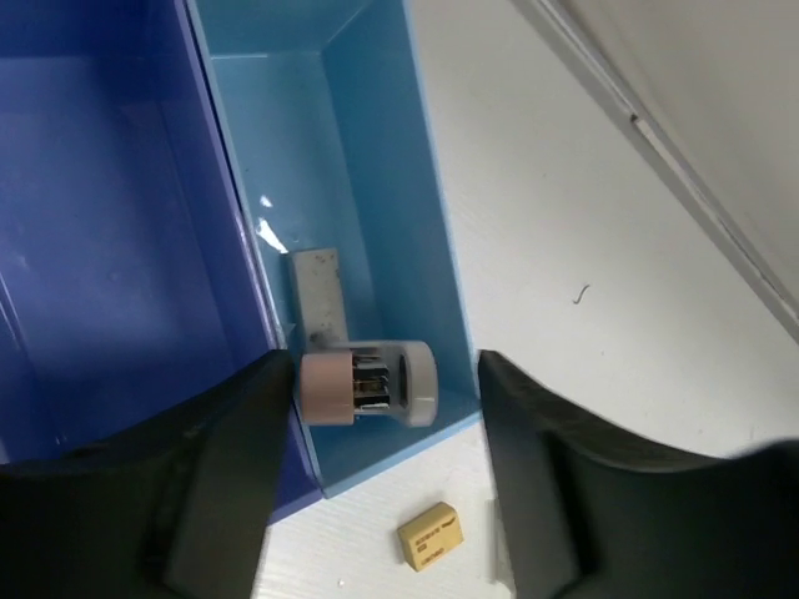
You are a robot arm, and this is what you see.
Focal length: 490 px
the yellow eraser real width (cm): 3.5
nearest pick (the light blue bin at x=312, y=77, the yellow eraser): light blue bin
